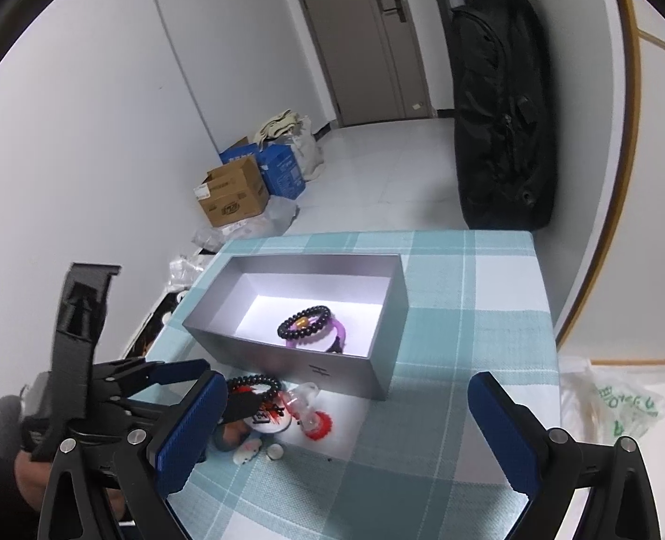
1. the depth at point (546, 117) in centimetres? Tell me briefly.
About 28.1 cm.
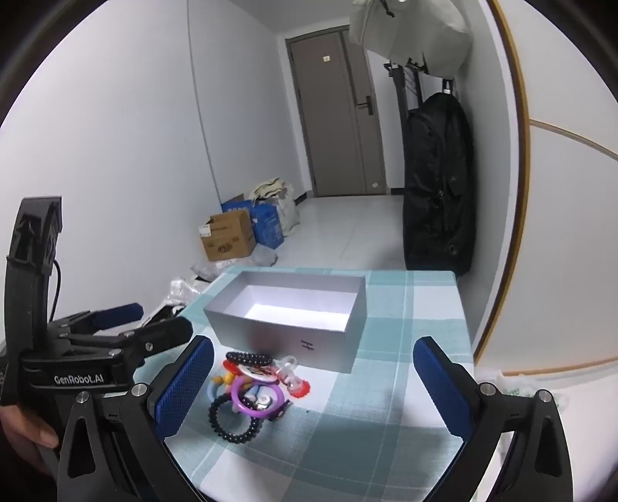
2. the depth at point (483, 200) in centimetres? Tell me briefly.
About 37.5 cm.
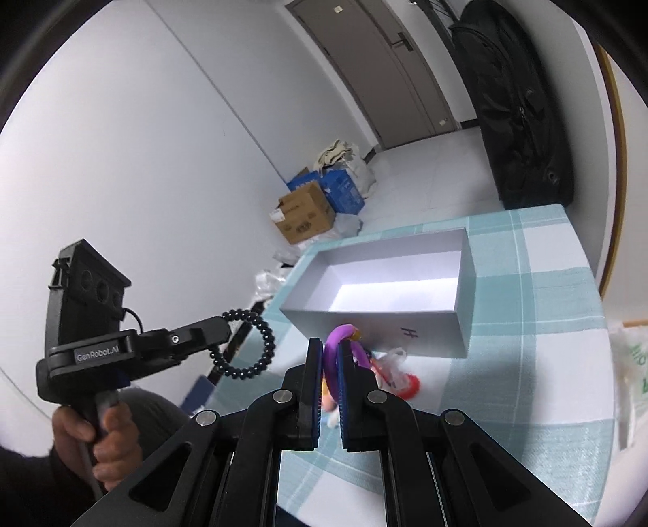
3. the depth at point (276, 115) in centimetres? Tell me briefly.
About 136.3 cm.
